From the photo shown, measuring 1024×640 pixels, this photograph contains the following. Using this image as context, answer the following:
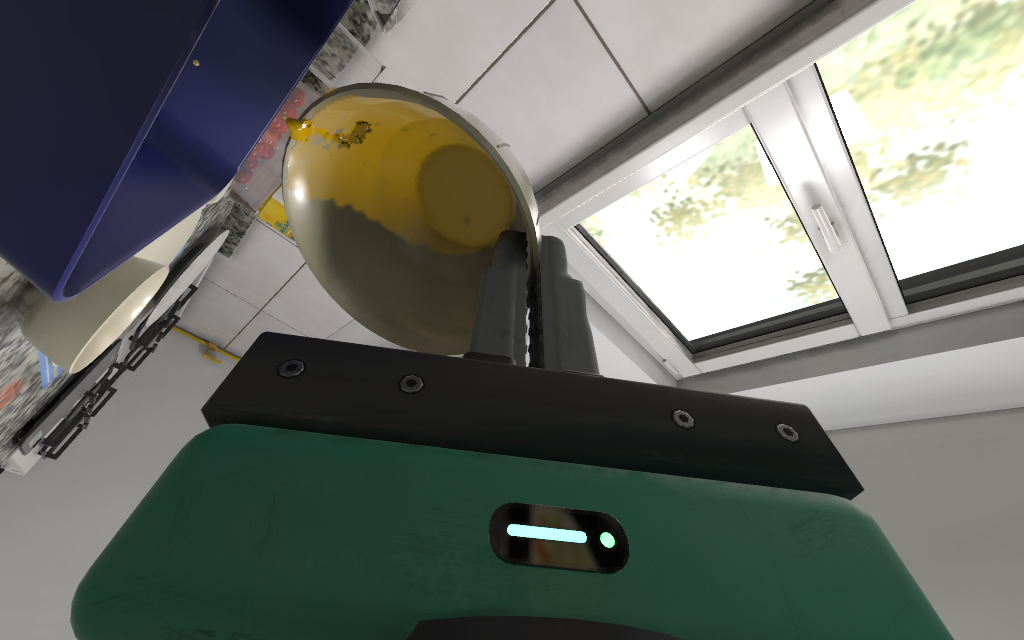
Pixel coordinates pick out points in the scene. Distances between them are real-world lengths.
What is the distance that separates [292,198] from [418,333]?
74 mm

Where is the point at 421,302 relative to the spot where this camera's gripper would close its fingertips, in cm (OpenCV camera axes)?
(-5.0, 1.7, 3.4)

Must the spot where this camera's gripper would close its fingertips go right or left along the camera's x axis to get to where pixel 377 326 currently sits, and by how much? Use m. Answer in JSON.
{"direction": "left", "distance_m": 0.067}

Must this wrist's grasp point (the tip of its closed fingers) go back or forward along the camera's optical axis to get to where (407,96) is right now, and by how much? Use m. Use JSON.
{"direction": "back", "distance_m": 0.043}

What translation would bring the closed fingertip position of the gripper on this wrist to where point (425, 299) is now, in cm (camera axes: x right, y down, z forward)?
(-4.8, 1.6, 3.5)

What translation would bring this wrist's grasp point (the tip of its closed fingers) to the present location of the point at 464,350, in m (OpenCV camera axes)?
(-0.026, 0.039, 0.009)

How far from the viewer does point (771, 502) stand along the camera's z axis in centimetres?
6.5

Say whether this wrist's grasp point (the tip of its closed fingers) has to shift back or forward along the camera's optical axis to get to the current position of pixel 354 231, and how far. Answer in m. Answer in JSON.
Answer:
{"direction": "forward", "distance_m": 0.024}

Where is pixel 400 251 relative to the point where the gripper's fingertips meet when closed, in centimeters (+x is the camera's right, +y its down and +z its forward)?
(-6.2, -0.8, 4.0)

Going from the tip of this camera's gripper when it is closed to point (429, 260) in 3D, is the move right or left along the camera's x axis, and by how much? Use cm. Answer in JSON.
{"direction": "left", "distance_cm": 4.8}

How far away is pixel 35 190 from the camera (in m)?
0.10

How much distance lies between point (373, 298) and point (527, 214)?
9.6cm

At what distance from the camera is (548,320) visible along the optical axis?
0.12m

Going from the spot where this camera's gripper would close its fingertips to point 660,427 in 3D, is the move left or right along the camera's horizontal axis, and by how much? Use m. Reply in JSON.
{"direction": "right", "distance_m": 0.020}

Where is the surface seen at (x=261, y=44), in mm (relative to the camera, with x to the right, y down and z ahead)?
(-107, -118, 175)

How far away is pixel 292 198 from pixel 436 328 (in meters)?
0.08

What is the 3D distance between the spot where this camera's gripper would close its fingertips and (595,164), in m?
0.63

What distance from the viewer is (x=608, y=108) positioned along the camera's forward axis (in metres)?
0.65

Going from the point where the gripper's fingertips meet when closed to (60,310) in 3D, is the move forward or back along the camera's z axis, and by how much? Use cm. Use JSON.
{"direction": "forward", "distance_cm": 17.7}

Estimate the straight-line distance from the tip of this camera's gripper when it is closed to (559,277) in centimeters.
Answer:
3.4
